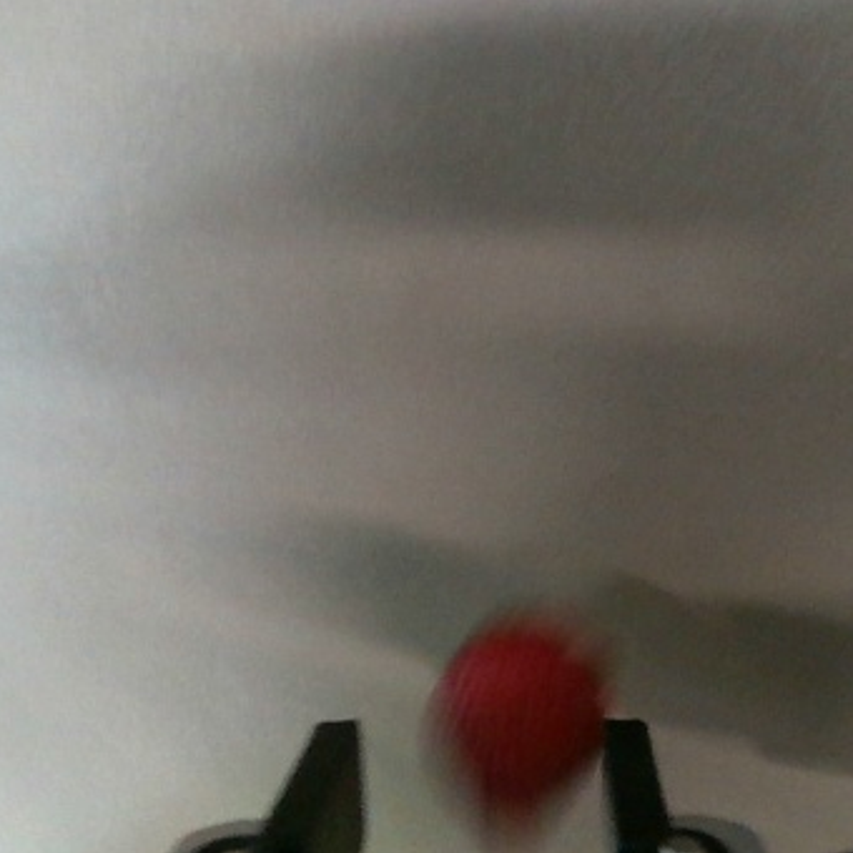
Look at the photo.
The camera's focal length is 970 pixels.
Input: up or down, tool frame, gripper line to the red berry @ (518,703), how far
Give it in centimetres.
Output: Up by 1.7 centimeters
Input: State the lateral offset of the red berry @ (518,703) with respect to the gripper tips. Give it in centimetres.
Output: Right by 0.7 centimeters
